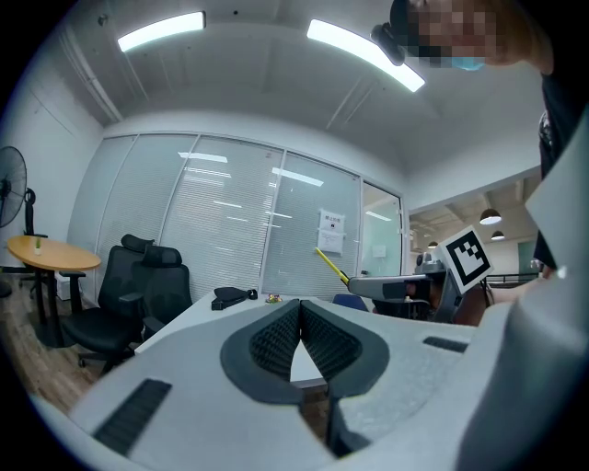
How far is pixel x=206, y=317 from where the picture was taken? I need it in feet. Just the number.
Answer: 1.9
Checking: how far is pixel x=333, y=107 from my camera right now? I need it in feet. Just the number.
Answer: 5.6
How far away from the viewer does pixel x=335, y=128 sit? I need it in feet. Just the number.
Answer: 5.8
